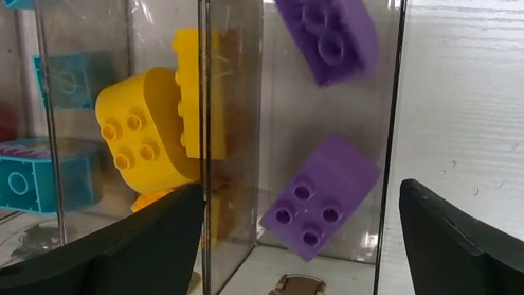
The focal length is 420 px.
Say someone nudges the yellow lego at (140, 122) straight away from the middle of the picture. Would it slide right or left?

left

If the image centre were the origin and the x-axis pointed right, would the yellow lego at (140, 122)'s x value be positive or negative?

negative

